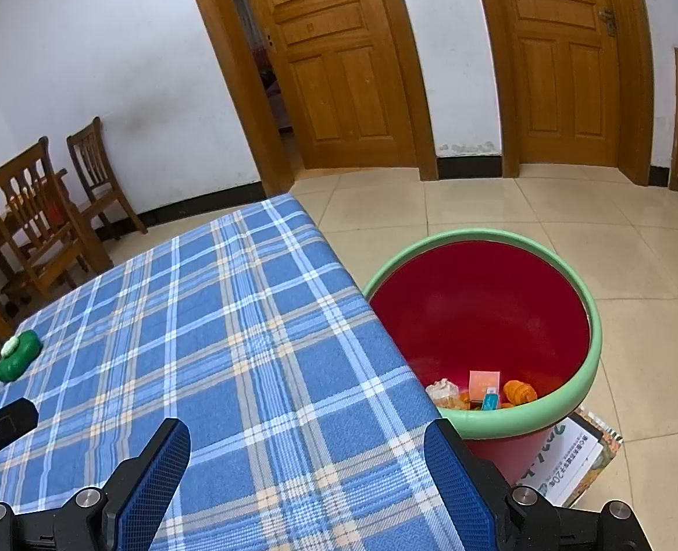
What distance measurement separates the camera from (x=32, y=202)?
1097mm

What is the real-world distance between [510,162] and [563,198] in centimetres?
35.2

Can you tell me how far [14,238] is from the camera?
110.5cm

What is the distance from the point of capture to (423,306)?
0.430m

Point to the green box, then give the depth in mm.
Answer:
[20,357], 343 mm

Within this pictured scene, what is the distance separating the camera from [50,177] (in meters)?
1.176

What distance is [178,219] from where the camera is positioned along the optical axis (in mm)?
2268

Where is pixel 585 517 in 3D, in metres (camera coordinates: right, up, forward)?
(0.064, -0.056, 0.058)

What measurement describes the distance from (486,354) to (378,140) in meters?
1.804

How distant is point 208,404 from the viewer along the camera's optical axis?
246 mm

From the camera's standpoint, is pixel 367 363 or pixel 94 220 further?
pixel 94 220

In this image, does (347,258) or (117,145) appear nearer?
(347,258)

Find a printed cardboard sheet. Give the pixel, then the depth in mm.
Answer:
(580, 453), 368 mm

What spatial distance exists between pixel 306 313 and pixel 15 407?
0.768ft

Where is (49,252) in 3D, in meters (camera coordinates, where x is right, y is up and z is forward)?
(-1.289, 0.157, 1.238)

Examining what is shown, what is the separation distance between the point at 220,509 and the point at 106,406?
173 mm

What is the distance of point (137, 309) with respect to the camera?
0.387m

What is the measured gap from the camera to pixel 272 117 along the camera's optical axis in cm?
198.1

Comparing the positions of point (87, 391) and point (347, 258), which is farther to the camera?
point (347, 258)
